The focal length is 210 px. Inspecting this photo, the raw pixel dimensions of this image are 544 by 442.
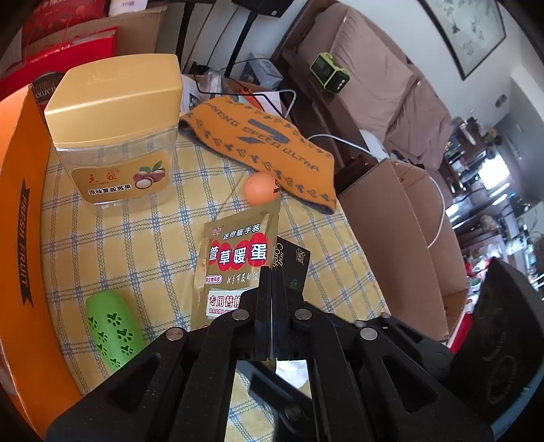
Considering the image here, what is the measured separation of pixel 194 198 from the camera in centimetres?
20.3

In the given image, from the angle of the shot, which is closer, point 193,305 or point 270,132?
point 193,305

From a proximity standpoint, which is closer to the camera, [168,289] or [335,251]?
[168,289]

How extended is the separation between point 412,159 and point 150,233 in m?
1.584

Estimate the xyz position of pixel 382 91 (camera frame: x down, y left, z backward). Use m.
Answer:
(-0.571, -0.499, -0.711)

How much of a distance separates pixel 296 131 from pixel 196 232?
0.719 ft

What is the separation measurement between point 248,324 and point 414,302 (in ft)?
1.102

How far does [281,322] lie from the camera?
76mm

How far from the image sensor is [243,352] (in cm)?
6.6

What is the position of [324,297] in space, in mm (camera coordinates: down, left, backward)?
(85, -60, -217)

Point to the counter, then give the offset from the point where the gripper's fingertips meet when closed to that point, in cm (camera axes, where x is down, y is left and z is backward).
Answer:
[163, 238], offset (-1.9, 9.6, -4.2)

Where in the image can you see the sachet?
(237,258)

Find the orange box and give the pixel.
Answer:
(20, 211)

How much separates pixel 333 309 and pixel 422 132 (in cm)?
144.5

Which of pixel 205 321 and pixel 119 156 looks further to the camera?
pixel 205 321

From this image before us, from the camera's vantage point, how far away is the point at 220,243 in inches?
6.41

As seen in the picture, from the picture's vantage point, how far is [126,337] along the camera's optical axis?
104mm

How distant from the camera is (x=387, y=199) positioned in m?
0.321

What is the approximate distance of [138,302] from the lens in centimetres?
14.0

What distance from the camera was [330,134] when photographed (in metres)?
0.477
